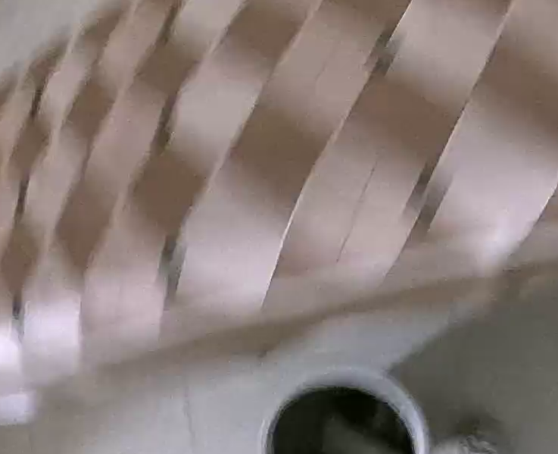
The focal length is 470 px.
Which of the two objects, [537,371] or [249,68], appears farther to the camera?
[537,371]

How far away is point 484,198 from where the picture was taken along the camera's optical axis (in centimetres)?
18.3

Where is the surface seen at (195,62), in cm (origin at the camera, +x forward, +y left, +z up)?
(25.9, 5.0, 9.7)

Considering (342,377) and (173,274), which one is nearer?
(173,274)

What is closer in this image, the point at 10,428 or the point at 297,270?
the point at 297,270

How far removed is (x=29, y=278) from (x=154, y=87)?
134 millimetres

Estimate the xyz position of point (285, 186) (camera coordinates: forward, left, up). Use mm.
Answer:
(212, -3, 18)

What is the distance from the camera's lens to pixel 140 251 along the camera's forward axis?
9.07 inches

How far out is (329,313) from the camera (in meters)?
0.237

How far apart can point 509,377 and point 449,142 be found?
0.753 m

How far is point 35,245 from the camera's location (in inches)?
10.38

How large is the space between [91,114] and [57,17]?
0.154 metres

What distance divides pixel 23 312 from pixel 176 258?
0.116 meters

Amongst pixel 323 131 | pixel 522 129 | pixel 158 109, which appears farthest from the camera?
pixel 158 109

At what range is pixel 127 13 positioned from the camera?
0.306 metres

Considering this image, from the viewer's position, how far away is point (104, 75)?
0.289m

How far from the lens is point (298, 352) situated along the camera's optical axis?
93.5 centimetres

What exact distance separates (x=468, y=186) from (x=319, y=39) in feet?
0.365

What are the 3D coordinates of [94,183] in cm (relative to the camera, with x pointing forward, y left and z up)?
(25.8, 10.7, 2.9)

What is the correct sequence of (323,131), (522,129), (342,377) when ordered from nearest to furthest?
1. (522,129)
2. (323,131)
3. (342,377)

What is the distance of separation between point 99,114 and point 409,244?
8.05 inches

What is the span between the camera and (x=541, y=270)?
21.6cm

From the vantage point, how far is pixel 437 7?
8.60 inches
